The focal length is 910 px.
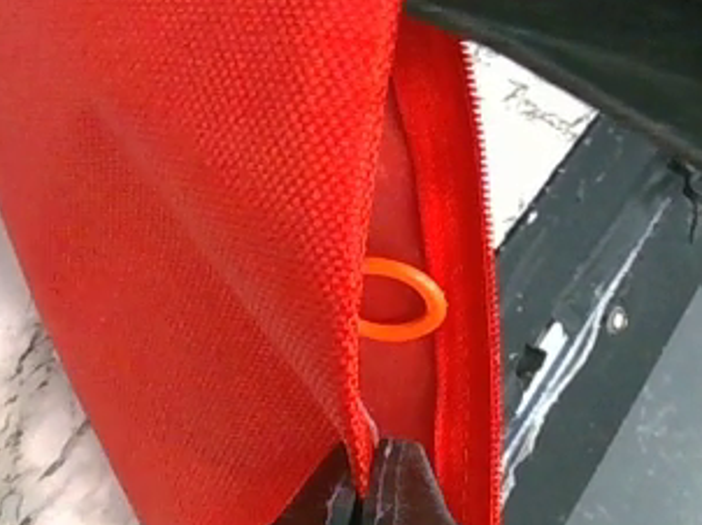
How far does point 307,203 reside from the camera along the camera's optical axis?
0.356 feet

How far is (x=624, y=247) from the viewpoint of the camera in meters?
0.402

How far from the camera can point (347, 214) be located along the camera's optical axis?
10.6cm

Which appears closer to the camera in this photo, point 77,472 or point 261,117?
point 261,117

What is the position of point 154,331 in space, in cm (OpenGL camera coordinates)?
(-3.4, -1.2, -16.2)

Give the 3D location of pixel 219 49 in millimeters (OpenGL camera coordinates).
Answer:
(-16, 26, -116)

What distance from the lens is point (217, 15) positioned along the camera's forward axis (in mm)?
115

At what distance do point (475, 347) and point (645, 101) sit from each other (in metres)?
0.061

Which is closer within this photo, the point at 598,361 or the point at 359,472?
the point at 359,472

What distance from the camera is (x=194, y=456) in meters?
0.166

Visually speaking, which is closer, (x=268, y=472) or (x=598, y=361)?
(x=268, y=472)

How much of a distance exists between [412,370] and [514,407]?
0.195 metres

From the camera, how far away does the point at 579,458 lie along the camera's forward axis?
1.282 ft

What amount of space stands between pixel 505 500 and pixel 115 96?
0.876 ft

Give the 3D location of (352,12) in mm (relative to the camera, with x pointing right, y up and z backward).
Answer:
(0, 27, -103)

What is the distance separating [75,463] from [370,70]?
165mm

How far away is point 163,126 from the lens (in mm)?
127

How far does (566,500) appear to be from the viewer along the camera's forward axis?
38.6 centimetres

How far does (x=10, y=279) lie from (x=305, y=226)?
0.133m

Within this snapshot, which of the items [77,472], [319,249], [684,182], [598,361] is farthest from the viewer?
[684,182]

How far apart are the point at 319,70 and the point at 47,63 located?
6.6 cm

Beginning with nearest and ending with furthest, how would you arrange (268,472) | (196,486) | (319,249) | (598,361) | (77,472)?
(319,249) < (268,472) < (196,486) < (77,472) < (598,361)

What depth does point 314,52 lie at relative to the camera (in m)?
0.106
